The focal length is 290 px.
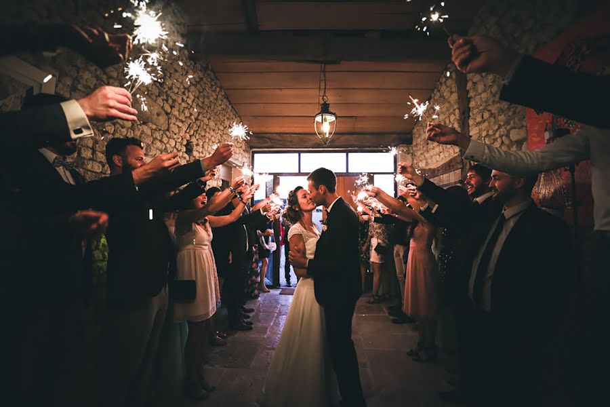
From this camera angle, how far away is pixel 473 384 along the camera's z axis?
7.85 ft

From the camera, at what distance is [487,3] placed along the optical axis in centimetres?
397

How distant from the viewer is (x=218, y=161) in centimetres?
202

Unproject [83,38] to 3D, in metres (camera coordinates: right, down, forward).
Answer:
(-0.83, -0.61, 1.10)

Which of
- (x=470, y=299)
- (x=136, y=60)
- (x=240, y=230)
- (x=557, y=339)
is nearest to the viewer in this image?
(x=557, y=339)

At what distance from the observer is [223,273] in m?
4.27

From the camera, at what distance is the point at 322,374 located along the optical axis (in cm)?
235

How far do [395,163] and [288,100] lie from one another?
378cm

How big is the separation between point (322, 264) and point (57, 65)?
8.81 ft

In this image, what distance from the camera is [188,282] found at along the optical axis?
8.42ft

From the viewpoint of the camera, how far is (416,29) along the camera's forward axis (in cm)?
491

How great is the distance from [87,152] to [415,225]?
12.2 feet

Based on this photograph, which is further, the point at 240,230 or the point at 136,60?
the point at 240,230

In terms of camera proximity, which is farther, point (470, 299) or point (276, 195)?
point (276, 195)

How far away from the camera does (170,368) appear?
8.68ft

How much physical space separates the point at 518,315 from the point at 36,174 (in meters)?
2.58

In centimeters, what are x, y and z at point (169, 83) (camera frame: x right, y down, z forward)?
(-196, -174, 426)

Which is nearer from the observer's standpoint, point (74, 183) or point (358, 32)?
point (74, 183)

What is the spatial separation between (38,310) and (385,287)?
5576 millimetres

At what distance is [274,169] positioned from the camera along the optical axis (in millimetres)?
8906

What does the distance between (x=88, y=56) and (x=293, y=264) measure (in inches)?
73.3

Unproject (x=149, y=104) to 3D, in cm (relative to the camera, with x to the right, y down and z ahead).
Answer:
(-199, -127, 377)

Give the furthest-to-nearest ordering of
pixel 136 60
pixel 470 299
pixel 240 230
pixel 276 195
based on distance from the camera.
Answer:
pixel 276 195 → pixel 240 230 → pixel 136 60 → pixel 470 299
